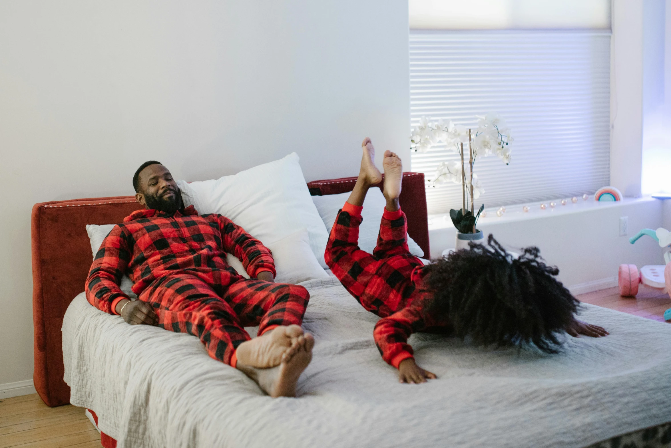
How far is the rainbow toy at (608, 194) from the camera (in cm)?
350.8
